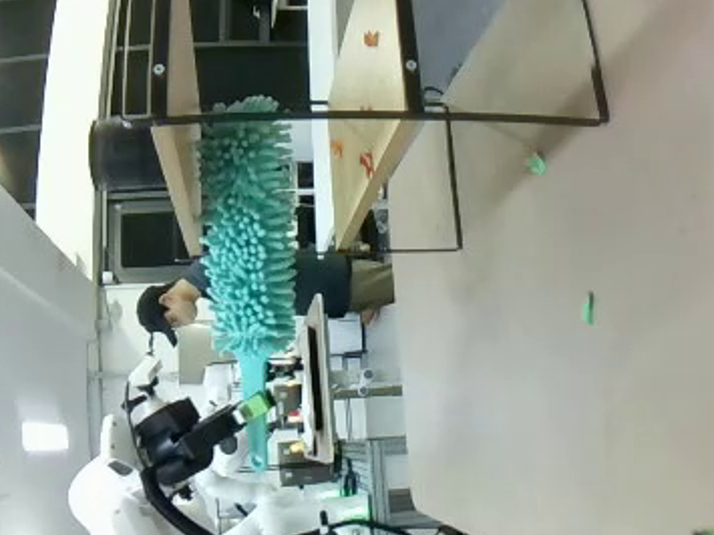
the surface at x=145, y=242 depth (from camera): 5242 mm
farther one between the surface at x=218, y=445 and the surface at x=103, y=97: The surface at x=103, y=97
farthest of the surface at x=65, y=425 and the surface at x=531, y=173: The surface at x=65, y=425
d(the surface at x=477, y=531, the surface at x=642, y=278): 495 mm
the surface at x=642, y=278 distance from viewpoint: 511 mm
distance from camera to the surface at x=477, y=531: 877 mm
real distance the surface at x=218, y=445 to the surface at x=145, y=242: 4677 mm
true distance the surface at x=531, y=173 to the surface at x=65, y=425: 4666 mm
